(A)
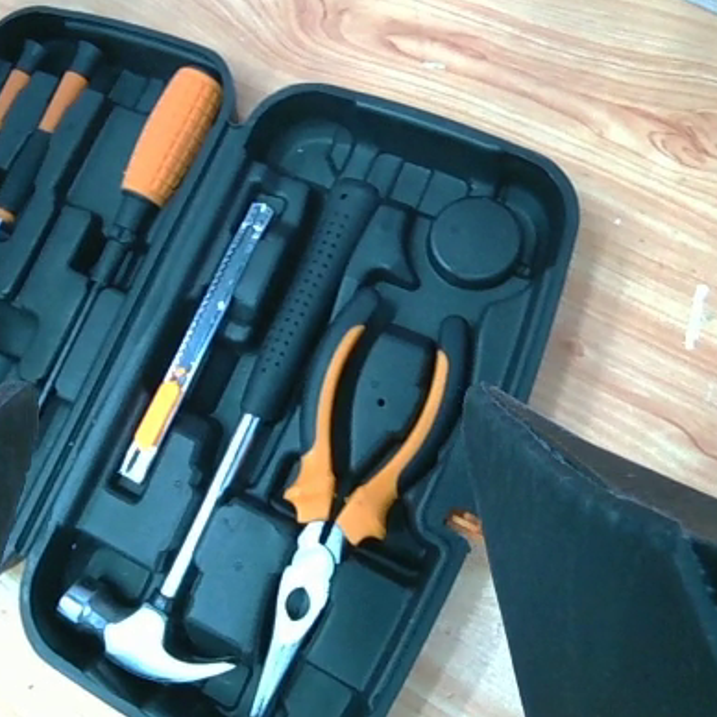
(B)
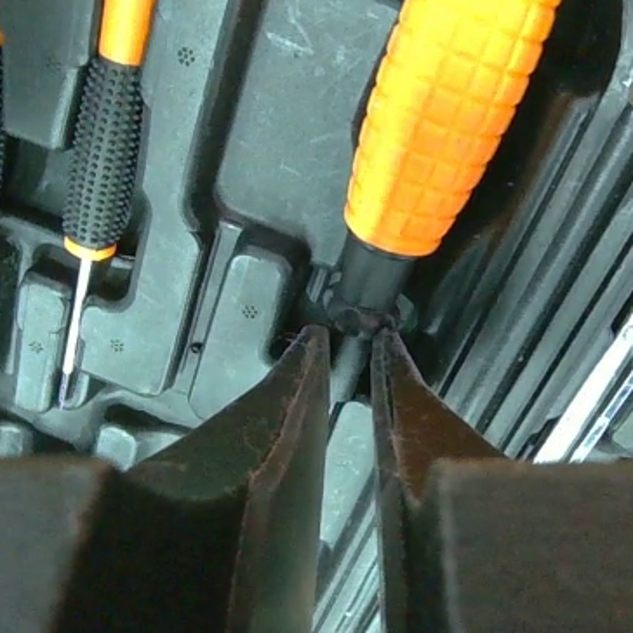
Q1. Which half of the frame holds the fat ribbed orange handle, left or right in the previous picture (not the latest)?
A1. left

